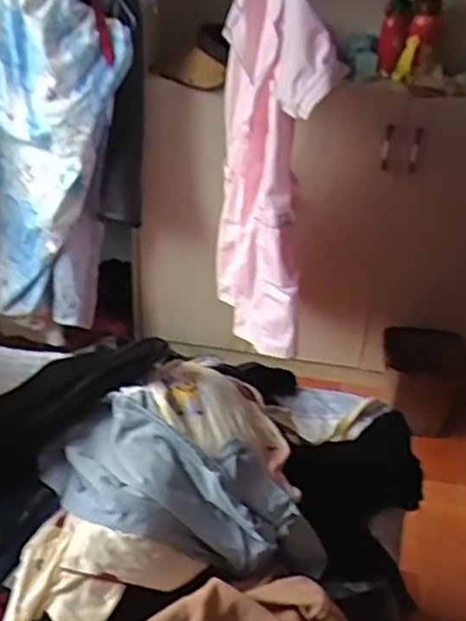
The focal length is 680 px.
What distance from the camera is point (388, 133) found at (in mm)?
1725

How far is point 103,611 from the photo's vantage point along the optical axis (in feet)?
2.396

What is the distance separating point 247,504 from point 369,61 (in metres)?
1.544

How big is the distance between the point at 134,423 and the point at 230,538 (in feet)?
0.623

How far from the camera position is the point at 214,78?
1.812 m

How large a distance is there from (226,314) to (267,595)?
135.9 cm

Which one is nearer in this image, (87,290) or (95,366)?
(95,366)

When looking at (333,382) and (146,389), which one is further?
(333,382)

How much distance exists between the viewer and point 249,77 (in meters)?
1.573

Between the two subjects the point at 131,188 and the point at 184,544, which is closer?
the point at 184,544

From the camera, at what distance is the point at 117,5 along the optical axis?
1800 millimetres

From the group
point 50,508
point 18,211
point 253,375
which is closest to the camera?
point 50,508

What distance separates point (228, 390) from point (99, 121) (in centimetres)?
107.9

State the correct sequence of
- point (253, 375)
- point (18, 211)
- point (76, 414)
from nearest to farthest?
1. point (76, 414)
2. point (253, 375)
3. point (18, 211)

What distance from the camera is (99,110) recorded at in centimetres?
179.5

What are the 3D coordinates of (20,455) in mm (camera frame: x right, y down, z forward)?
(-301, 205, 929)

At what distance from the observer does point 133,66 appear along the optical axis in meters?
1.820

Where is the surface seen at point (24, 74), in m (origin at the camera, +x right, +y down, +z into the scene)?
(-0.552, -0.619, 1.839)

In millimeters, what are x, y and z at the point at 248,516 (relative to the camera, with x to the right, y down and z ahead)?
(19, 246, 792)

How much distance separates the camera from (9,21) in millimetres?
1813

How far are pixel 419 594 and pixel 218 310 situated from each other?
999 millimetres

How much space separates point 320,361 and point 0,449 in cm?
123.8

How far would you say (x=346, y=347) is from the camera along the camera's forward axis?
6.493 feet
